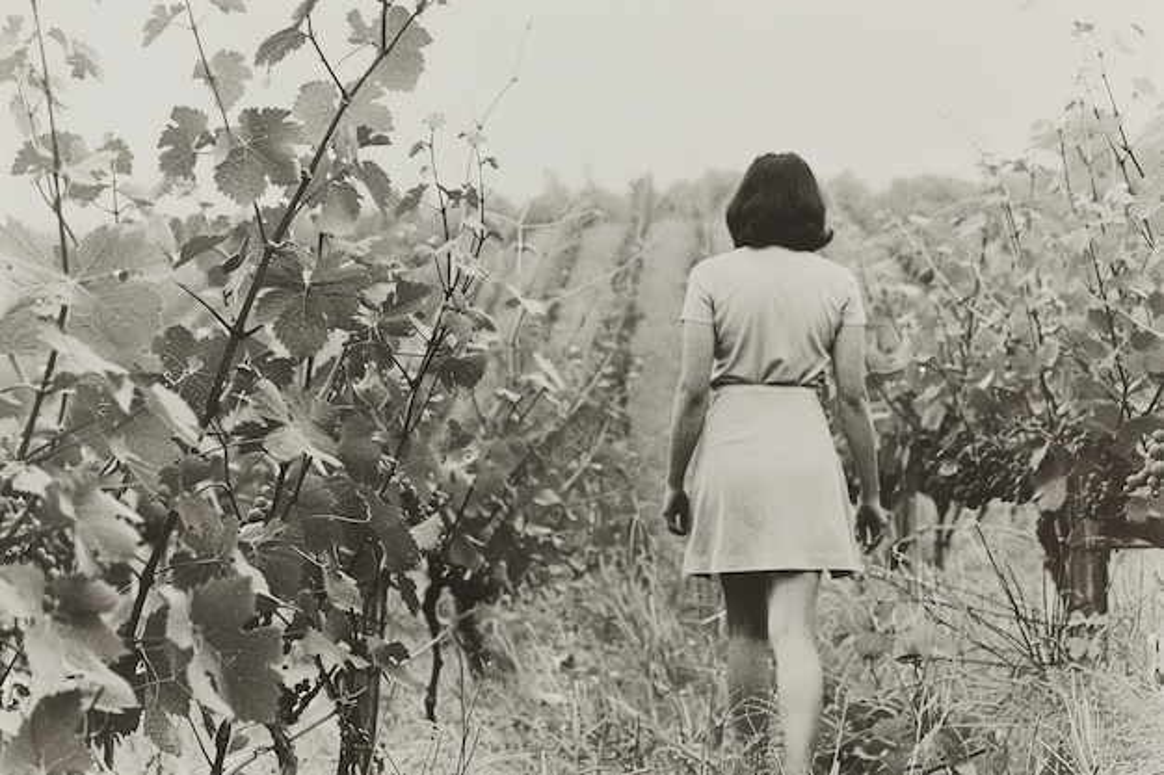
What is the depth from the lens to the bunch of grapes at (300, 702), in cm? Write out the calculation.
Opposite edges: (315, 678), (282, 722)
Real span across the line of sight ≈ 9.9 cm
Span in the image = √((315 − 282)² + (722 − 678)²) = 55 px
Focal length ≈ 2570 px
Depth = focal length × real span / span in the image = 2570 × 9.9 / 55 = 462.6 cm
